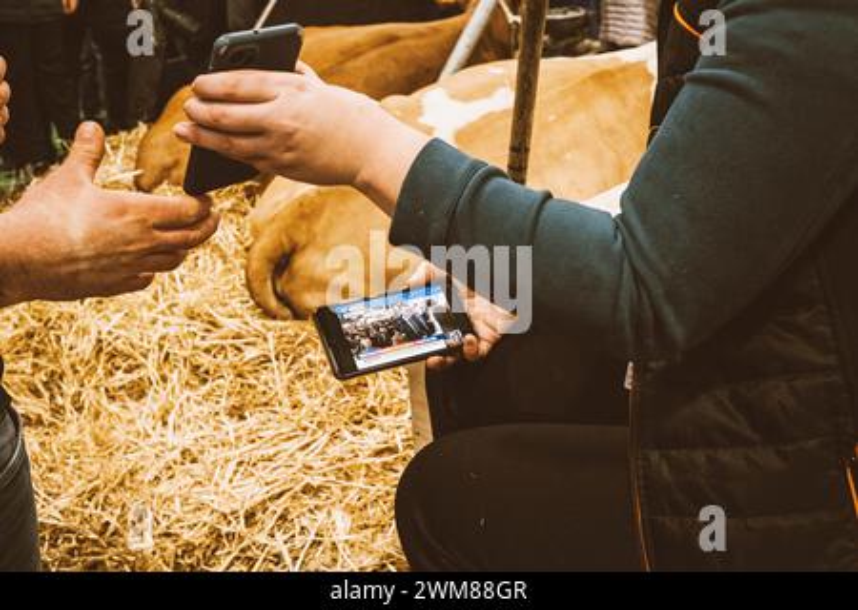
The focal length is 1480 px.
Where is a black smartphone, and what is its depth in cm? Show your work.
Pixel: (241, 58)
Endpoints: (201, 193), (271, 27)
Apparent size = √((271 - 201)² + (193 - 27)²) = 180 px
Physical size ≈ 16.6 cm
Distance from the camera = focal length × physical size / apparent size = 1480 × 16.6 / 180 = 136.5 cm
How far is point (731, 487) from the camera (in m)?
1.348
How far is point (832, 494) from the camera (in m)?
1.335
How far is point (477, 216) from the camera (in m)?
1.270
